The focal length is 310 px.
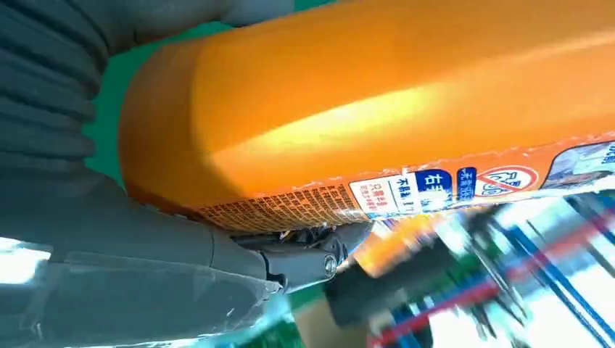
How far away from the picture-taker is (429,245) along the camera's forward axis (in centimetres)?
63.1

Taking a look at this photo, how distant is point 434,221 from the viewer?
476 mm

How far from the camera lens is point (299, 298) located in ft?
2.36

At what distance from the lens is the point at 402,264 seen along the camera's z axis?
0.59 metres

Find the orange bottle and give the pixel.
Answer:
(376, 108)

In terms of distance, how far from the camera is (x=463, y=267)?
2.27 meters

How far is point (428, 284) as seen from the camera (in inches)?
25.28
